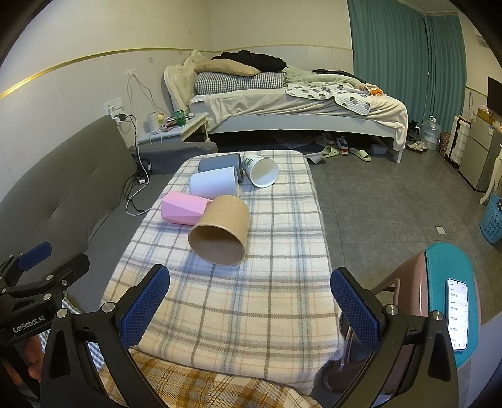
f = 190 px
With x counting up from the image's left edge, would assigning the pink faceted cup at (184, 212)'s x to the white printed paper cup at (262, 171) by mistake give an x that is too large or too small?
Too small.
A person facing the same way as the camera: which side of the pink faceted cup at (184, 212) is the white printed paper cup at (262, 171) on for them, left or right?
Right.
